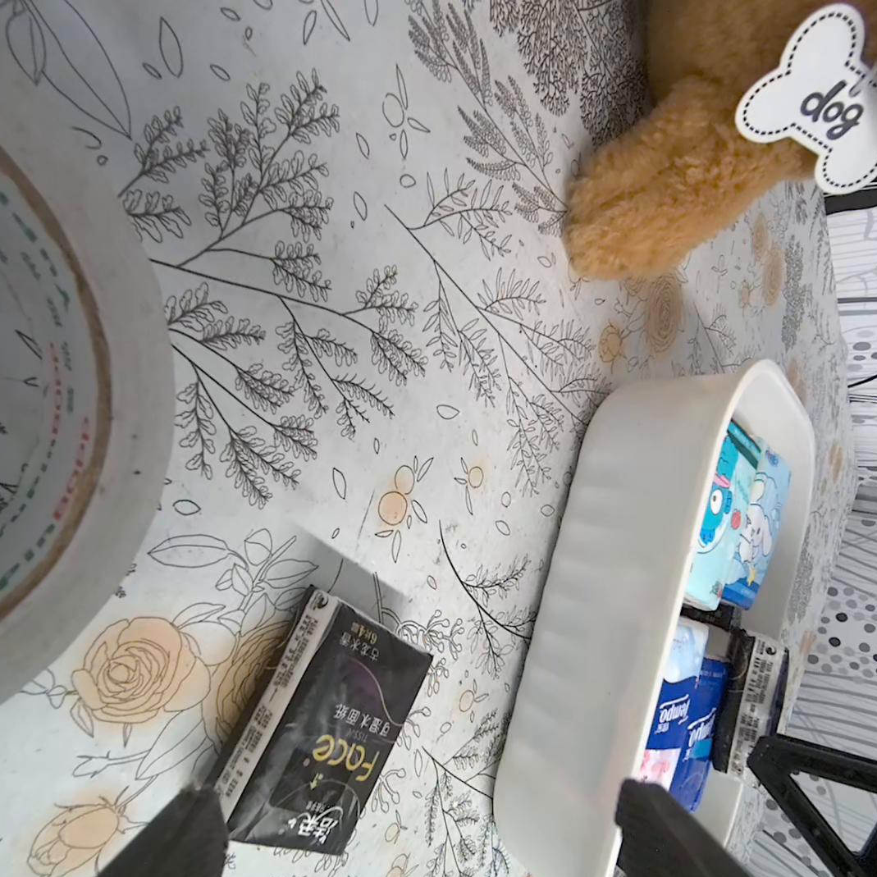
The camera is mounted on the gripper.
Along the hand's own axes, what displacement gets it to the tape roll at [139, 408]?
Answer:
Left: 0.044 m / up: 0.059 m / forward: 0.024 m.
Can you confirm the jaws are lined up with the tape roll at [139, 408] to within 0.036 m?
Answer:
Nope.
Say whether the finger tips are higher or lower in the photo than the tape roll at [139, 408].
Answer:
Lower.
